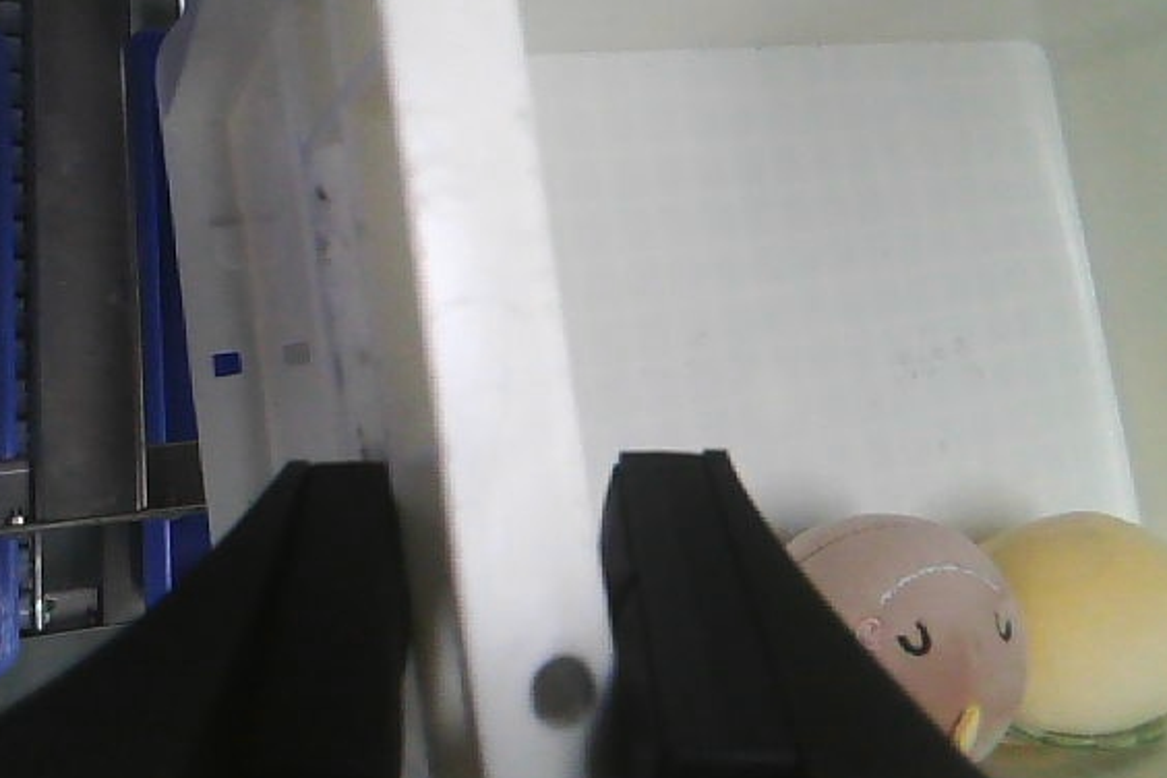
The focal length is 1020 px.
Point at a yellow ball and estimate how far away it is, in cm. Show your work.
Location: (1101, 590)
Endpoints: (1080, 513), (1119, 731)
Apparent size = sqrt((1119 - 1080)^2 + (731 - 513)^2) = 221 px
Actual size: about 6.9 cm
Depth = focal length * actual size / apparent size = 1020 * 6.9 / 221 = 31.8 cm
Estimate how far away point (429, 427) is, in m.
0.102
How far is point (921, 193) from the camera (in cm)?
40.9
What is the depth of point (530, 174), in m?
0.108
